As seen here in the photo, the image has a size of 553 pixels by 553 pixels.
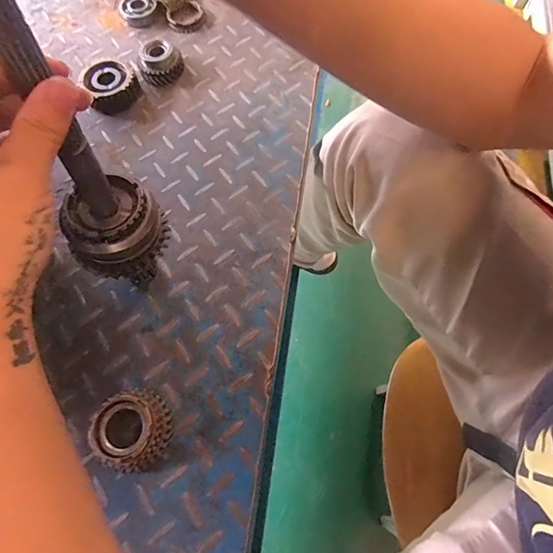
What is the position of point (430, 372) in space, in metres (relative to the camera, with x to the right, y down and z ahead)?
(0.237, 0.147, 0.593)

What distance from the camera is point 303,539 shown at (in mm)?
835

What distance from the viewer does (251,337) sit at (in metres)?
0.36

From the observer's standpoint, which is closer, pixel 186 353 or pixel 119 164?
pixel 186 353

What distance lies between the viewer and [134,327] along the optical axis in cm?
36.7

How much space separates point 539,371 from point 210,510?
1.206 feet

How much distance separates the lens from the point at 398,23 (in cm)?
22.8

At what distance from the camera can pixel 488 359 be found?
0.44 meters

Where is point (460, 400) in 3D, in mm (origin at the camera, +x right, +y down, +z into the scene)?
(230, 155, 481)

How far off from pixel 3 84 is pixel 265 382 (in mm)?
271

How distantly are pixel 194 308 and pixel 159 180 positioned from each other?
160 millimetres

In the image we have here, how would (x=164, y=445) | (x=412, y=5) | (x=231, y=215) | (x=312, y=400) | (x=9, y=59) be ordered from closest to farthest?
(x=9, y=59)
(x=412, y=5)
(x=164, y=445)
(x=231, y=215)
(x=312, y=400)

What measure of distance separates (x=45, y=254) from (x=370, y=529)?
976 mm

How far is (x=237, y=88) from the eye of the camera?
19.06 inches

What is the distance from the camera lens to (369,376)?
101.8cm

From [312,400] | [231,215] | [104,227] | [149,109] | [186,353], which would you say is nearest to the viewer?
[104,227]

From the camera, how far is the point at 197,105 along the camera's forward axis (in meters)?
0.48

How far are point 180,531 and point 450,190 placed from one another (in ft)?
1.18

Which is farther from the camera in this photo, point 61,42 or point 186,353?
point 61,42

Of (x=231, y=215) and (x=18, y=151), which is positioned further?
(x=231, y=215)

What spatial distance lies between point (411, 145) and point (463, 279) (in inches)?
5.74

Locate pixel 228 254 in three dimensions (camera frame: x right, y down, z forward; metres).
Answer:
(-0.049, -0.023, 0.393)

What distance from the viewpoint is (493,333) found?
419 millimetres
